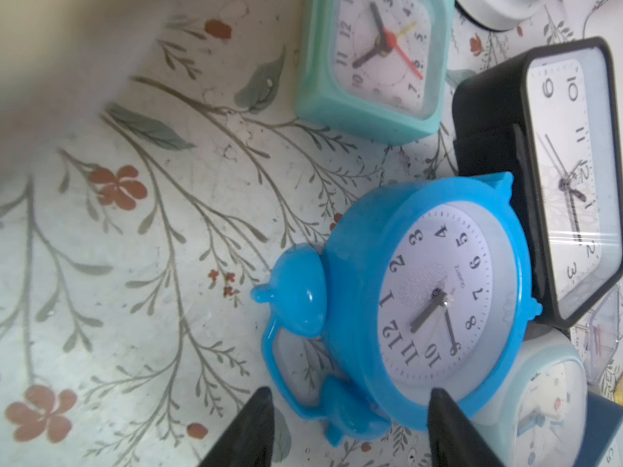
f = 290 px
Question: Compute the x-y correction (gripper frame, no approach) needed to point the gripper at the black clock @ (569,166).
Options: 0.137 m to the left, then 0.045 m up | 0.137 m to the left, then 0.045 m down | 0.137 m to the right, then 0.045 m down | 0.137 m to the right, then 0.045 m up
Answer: 0.137 m to the right, then 0.045 m up

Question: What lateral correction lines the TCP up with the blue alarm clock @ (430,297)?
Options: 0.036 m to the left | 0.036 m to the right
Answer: 0.036 m to the right

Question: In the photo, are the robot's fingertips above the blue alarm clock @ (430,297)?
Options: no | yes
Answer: no

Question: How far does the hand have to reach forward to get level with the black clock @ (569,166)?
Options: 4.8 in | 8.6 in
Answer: 4.8 in

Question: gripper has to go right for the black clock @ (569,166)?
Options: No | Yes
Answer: Yes

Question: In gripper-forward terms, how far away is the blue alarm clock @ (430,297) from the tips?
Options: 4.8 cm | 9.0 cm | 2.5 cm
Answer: 4.8 cm

